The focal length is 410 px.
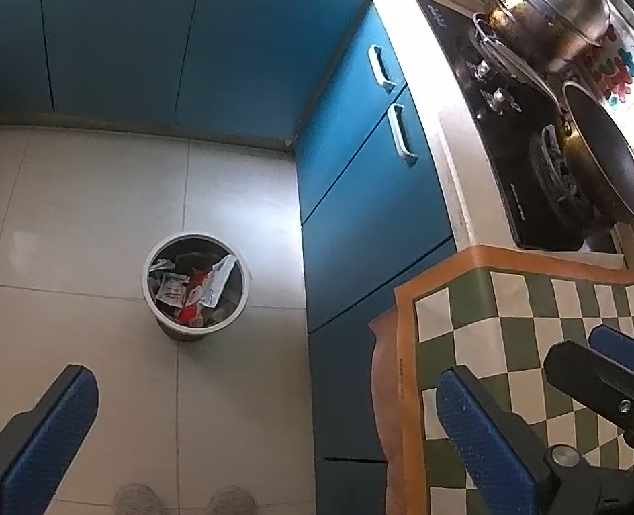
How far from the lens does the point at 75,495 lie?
0.786m

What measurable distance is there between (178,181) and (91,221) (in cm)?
31.9

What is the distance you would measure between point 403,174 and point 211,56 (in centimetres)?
64.5

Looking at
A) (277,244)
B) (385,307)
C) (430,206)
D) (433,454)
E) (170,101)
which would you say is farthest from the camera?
(277,244)

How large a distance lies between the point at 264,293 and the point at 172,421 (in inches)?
18.38

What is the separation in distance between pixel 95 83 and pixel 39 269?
58.1 centimetres

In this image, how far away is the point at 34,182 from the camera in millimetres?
1061

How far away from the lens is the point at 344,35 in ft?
3.180

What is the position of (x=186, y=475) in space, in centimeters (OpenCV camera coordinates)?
(-32.8, 58.3, 92.8)

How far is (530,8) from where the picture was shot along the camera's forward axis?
26.90 inches

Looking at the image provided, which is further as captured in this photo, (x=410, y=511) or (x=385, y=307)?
(x=385, y=307)

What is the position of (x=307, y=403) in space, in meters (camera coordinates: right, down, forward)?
(-0.019, 0.427, 1.135)

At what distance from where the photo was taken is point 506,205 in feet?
1.997

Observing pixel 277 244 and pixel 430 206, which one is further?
pixel 277 244

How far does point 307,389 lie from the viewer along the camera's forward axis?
1152mm

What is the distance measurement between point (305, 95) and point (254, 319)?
695mm

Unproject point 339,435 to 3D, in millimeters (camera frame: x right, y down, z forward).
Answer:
(60, 407, 871)

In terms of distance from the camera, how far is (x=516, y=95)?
798mm

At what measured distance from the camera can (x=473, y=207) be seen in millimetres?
575

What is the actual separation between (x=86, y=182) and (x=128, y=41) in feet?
1.598

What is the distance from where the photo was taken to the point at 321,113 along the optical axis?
116.3 centimetres

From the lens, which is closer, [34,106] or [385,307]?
[385,307]

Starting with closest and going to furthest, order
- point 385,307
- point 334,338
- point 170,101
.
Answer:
point 385,307
point 334,338
point 170,101
